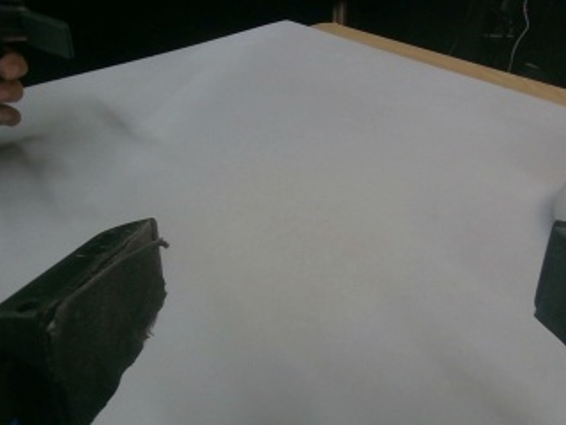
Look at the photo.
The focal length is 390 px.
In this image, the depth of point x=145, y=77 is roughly 50 cm.
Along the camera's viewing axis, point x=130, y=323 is 8 cm out.
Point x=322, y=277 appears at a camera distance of 24 cm.
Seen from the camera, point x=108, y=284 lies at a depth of 7 cm.
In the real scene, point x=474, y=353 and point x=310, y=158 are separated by 20 cm, point to point.
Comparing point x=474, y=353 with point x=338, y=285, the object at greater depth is point x=338, y=285.
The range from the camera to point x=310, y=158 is 34 cm.
